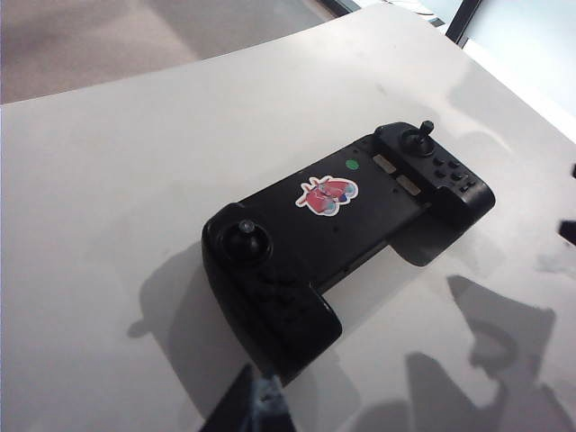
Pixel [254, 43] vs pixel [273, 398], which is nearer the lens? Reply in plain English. Pixel [273, 398], I think.
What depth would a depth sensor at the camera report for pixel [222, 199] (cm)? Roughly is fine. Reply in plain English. That's 32 cm.
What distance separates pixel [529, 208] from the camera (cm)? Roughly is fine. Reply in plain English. About 38 cm from the camera.
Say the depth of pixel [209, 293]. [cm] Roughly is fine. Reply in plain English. Somewhere near 27 cm.
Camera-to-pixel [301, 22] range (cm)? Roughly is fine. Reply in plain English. I'd estimate 174 cm.
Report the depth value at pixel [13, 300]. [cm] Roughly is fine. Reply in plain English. It's about 24 cm away.
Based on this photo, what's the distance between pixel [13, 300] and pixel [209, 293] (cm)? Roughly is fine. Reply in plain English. It's about 11 cm.
